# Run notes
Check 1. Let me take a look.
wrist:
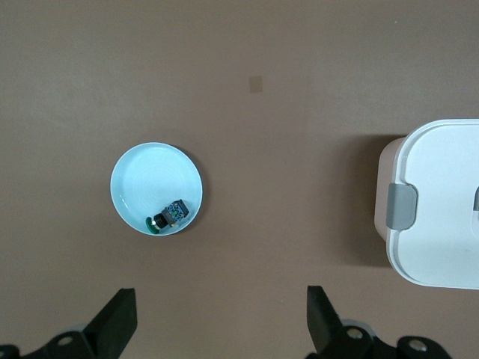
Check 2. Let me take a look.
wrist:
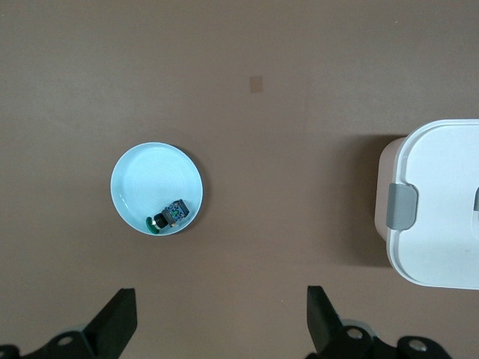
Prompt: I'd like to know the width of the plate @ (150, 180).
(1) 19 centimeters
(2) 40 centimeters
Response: 1

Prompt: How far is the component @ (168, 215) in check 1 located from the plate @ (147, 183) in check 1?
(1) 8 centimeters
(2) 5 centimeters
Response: 1

